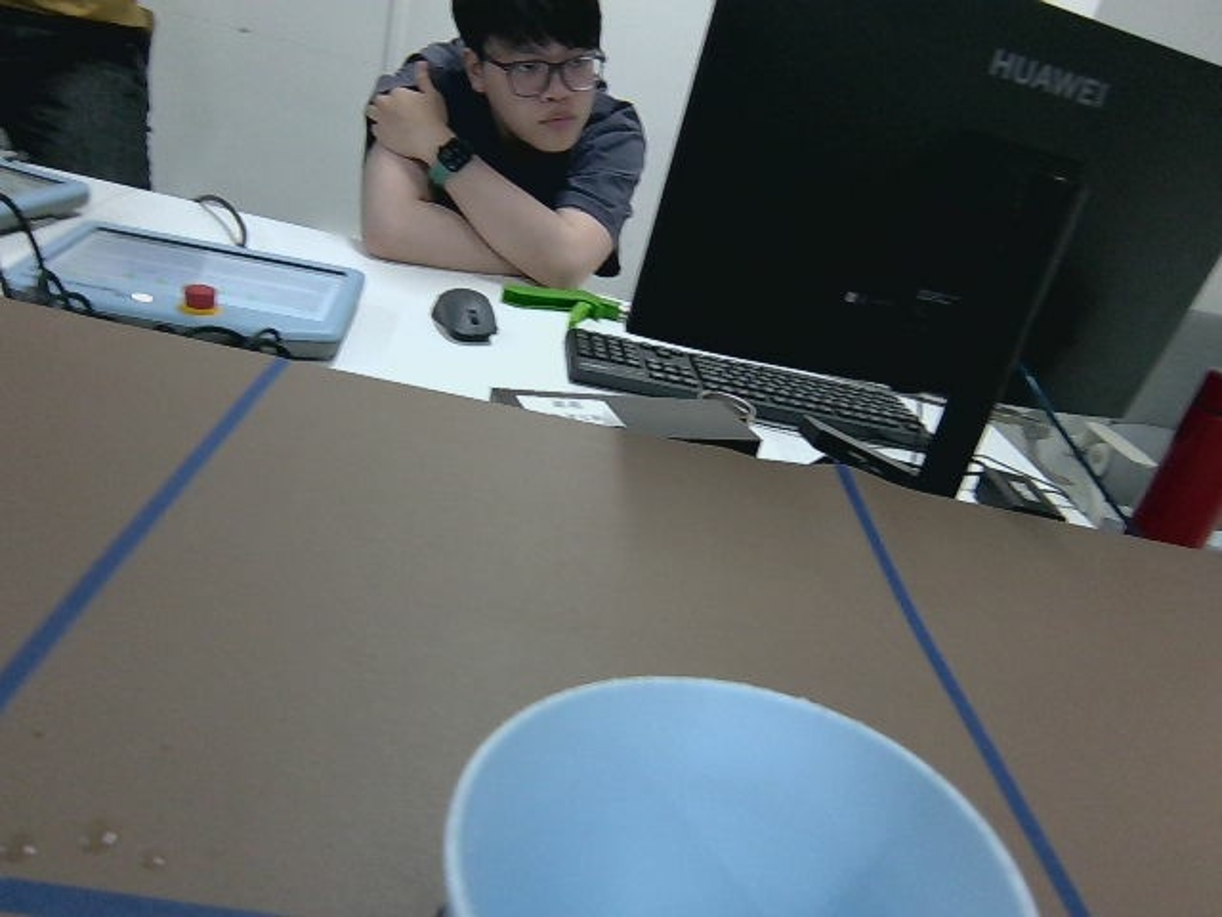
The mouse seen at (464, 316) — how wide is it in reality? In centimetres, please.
approximately 6.9 centimetres

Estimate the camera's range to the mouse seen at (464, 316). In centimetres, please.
approximately 98.5 centimetres

